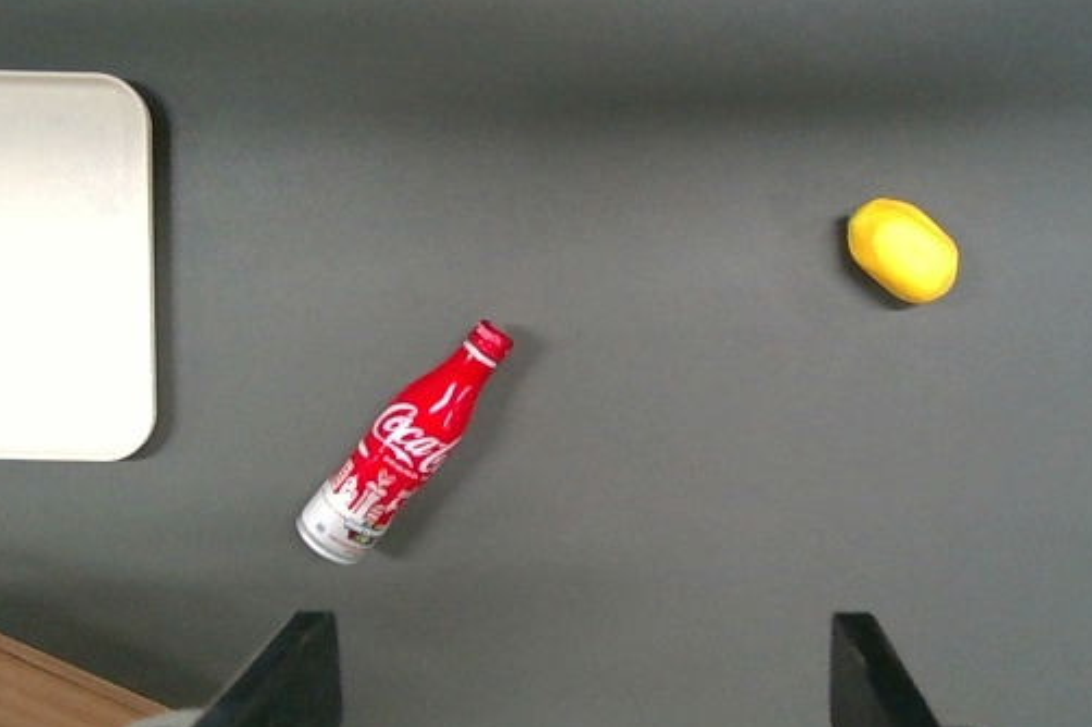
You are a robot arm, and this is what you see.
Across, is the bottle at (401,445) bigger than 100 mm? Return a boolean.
false
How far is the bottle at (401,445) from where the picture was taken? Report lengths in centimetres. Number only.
55.7
